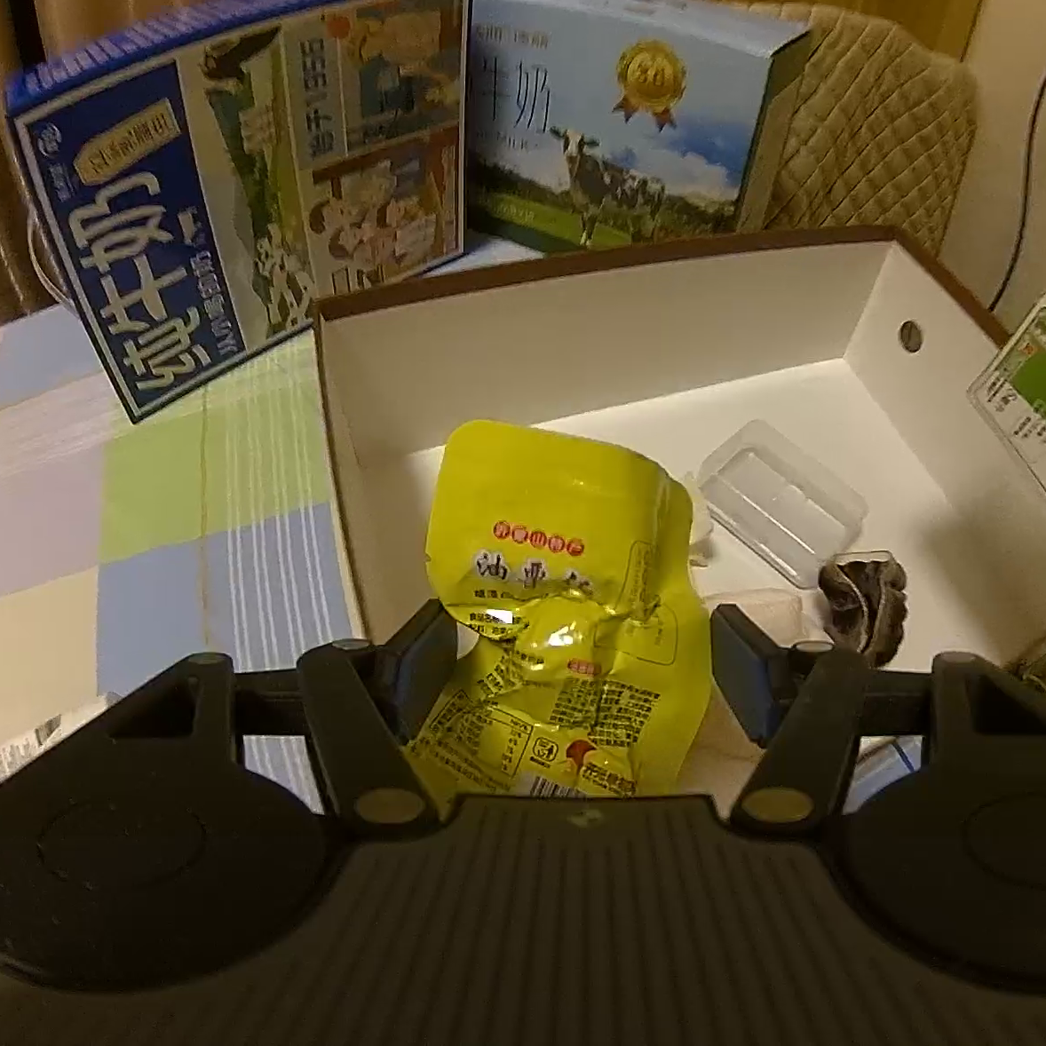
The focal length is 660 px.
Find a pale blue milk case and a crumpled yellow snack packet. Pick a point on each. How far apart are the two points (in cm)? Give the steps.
Pale blue milk case: at (621, 122), depth ~ 40.1 cm
Crumpled yellow snack packet: at (555, 591), depth ~ 14.2 cm
Offset in the image plane ~ 25.3 cm
Depth offset = 40.1 - 14.2 = 25.9 cm
Total distance = sqrt(offset in the image plane**2 + depth offset**2) = sqrt(25.3**2 + 25.9**2) = 36.2 cm
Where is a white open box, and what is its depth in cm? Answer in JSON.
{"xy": [866, 311], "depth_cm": 42.0}
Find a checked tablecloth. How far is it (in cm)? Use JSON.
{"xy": [112, 513], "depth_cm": 32.1}
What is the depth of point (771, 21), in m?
0.382
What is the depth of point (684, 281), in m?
0.344
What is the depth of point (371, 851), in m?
0.052
